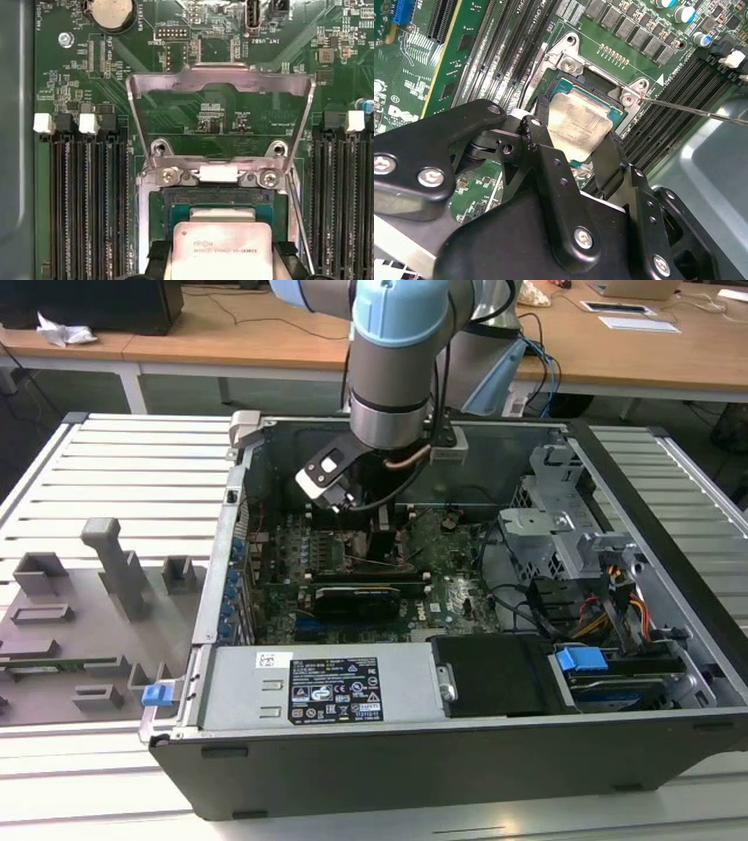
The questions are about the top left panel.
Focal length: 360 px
how far away is the spot at (23,184) from the camera in this shot
[a] 9.9 centimetres
[b] 17.3 centimetres
-> [b]
Where along the depth axis is the cpu cover seen at (220,80), counting from the camera?
[a] 10.4 centimetres
[b] 26.5 centimetres
[c] 42.3 centimetres
[d] 16.6 centimetres
-> [d]
the depth at the spot at (125,56)?
[a] 16.9 centimetres
[b] 32.9 centimetres
-> [a]
is the spot at (372,101) closer than 36 centimetres to the camera
[a] No
[b] Yes
-> [b]
So how far away from us is the spot at (358,220) in this picture?
[a] 16.3 centimetres
[b] 31.7 centimetres
-> [a]
What depth does the camera see the spot at (214,124) at?
[a] 36.3 centimetres
[b] 16.8 centimetres
[c] 7.8 centimetres
[d] 78.2 centimetres
-> [b]
